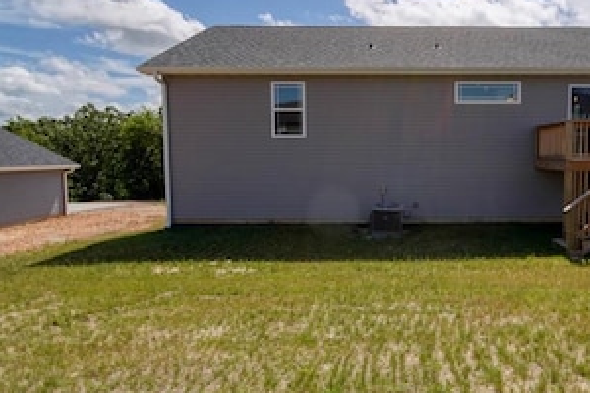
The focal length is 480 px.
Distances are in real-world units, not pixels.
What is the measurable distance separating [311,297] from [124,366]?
231 centimetres

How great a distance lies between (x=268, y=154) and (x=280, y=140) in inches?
16.9

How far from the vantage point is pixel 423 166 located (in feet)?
35.6

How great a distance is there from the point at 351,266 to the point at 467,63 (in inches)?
221

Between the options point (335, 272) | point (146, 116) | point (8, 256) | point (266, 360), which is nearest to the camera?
point (266, 360)

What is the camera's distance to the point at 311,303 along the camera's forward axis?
5953mm

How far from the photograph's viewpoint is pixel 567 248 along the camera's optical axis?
7774mm

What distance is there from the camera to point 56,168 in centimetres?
1957

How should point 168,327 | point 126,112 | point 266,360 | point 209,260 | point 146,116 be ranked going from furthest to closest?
point 126,112 → point 146,116 → point 209,260 → point 168,327 → point 266,360

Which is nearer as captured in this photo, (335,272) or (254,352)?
(254,352)

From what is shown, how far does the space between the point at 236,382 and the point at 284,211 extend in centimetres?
781

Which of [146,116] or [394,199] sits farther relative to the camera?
[146,116]

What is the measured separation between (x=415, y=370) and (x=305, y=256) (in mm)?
5164

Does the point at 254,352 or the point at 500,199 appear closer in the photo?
the point at 254,352

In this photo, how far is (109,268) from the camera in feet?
29.5

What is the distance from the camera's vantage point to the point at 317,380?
3.89 meters

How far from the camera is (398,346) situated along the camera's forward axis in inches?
172

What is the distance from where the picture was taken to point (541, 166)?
381 inches

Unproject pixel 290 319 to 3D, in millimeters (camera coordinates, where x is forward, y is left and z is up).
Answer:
(5442, -22, -1330)

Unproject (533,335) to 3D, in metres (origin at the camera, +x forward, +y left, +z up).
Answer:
(4.29, -2.32, -1.35)

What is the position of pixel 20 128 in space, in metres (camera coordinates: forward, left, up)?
(29.34, 13.89, 3.74)

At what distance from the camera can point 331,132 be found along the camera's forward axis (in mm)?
11260

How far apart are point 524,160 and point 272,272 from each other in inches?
253
